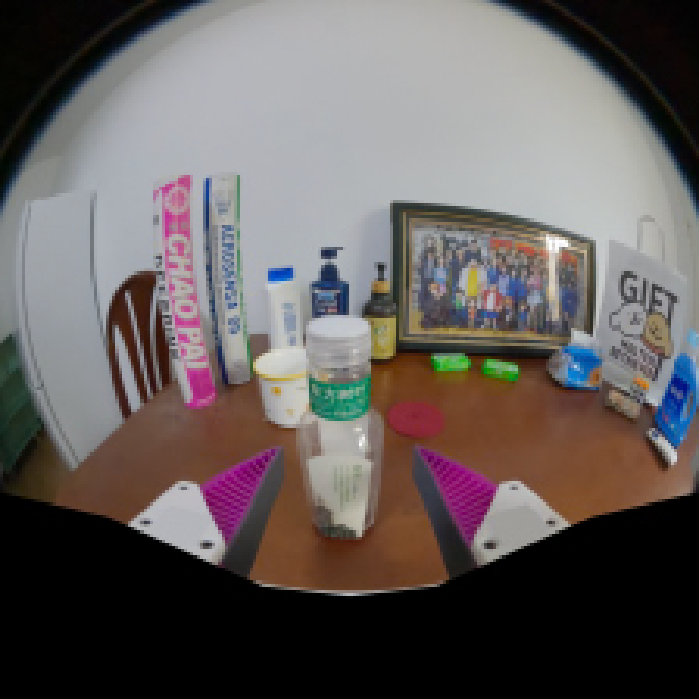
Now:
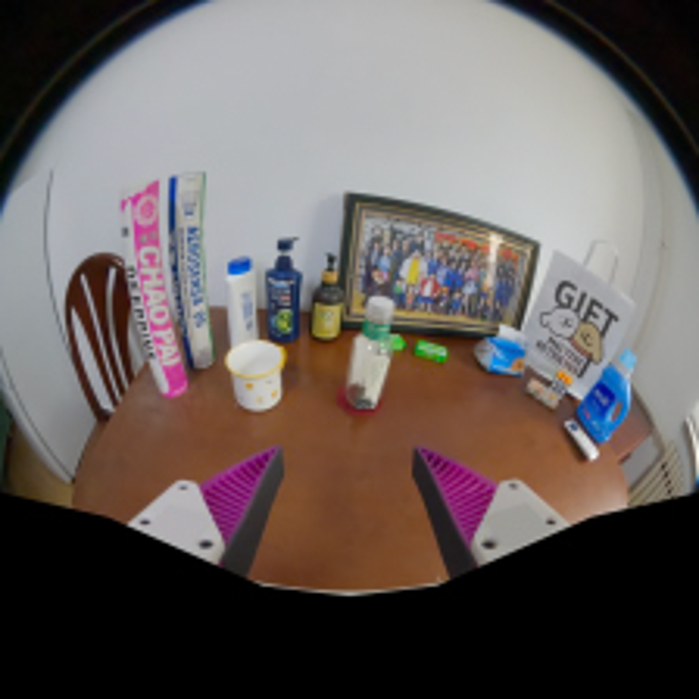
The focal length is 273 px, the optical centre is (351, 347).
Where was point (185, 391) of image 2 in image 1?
[212, 402]
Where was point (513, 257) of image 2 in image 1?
[572, 261]
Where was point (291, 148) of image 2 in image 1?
[331, 166]
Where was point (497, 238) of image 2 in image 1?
[553, 239]
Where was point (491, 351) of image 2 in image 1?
[565, 362]
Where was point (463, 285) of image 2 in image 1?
[527, 295]
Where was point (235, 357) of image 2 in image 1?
[265, 361]
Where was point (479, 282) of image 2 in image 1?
[542, 291]
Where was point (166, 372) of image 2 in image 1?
[191, 377]
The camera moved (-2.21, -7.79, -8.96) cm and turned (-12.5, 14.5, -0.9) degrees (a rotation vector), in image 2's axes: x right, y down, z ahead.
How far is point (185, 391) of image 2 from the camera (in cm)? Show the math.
Match in image 1: (212, 402)
Lens distortion: too large to triangulate
Depth ~ 44.7 cm
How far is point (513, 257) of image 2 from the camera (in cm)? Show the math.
Match in image 1: (572, 261)
Lens distortion: too large to triangulate
Depth ~ 67.0 cm
